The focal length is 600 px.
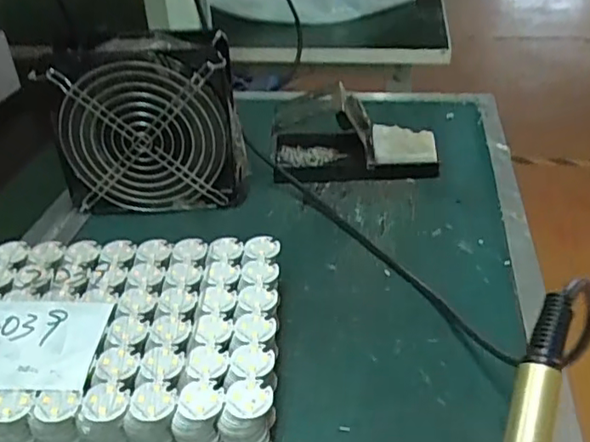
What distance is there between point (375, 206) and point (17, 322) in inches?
12.14

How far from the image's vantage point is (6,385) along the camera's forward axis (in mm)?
320

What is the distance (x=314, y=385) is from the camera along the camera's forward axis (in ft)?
1.230

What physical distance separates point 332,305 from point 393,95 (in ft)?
1.186

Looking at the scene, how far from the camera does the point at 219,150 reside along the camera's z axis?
51.3 centimetres

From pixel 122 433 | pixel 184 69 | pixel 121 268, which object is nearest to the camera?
pixel 122 433

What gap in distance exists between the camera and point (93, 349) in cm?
34.1

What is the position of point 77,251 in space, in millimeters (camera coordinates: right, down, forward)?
(-151, 21, 414)

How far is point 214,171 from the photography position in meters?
0.520

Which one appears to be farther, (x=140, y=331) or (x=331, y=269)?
(x=331, y=269)

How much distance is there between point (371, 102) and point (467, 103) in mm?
113

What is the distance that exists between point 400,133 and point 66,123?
30.6cm

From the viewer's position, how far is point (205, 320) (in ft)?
1.171

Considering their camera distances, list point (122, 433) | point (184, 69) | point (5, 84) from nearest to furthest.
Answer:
point (122, 433) < point (184, 69) < point (5, 84)

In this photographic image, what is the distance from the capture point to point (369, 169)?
0.567 m

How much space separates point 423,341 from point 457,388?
0.137 ft

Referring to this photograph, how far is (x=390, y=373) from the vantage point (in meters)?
0.380

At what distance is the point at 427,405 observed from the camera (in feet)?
1.176

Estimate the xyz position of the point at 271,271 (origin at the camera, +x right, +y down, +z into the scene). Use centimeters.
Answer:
(-1.5, 3.3, 38.9)

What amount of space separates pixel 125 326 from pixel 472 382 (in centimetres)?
21.5

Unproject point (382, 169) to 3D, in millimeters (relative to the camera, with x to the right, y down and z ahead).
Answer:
(83, -49, 570)

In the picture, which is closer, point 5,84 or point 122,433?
point 122,433

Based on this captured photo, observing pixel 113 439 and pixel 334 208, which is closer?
pixel 113 439
